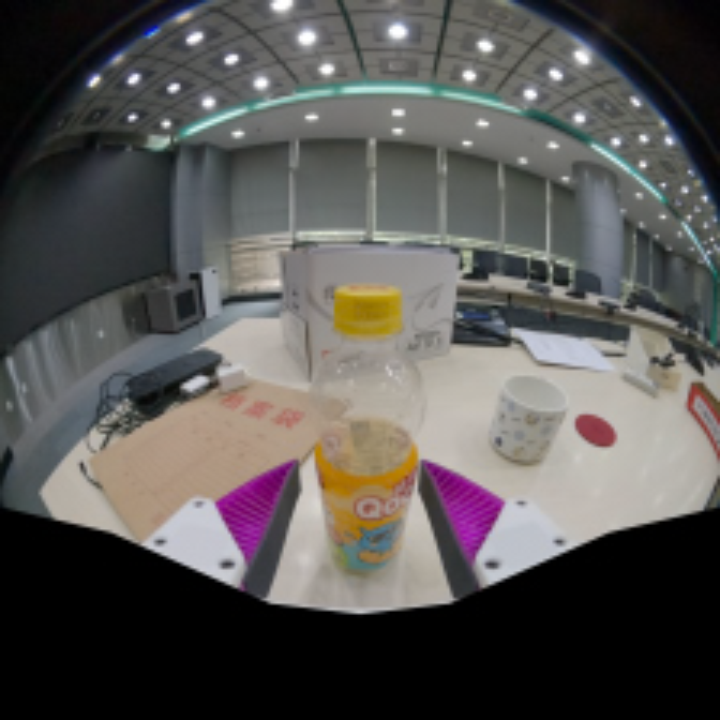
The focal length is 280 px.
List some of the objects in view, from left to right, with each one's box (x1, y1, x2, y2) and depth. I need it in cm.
1. brown paper envelope: [90, 379, 318, 540]; 31.7 cm
2. black power strip: [129, 350, 222, 408]; 39.7 cm
3. white power adapter: [180, 376, 209, 399]; 41.9 cm
4. white power adapter: [215, 363, 248, 392]; 43.5 cm
5. white cardboard box: [280, 244, 456, 379]; 49.7 cm
6. plastic juice bottle: [312, 283, 424, 572]; 12.0 cm
7. black computer monitor: [472, 251, 498, 273]; 469.1 cm
8. white patterned mug: [489, 376, 569, 463]; 26.4 cm
9. black computer monitor: [501, 254, 527, 280]; 479.3 cm
10. white paper sheet: [514, 328, 614, 373]; 61.6 cm
11. black computer monitor: [530, 257, 546, 283]; 493.4 cm
12. black computer monitor: [572, 270, 601, 296]; 268.1 cm

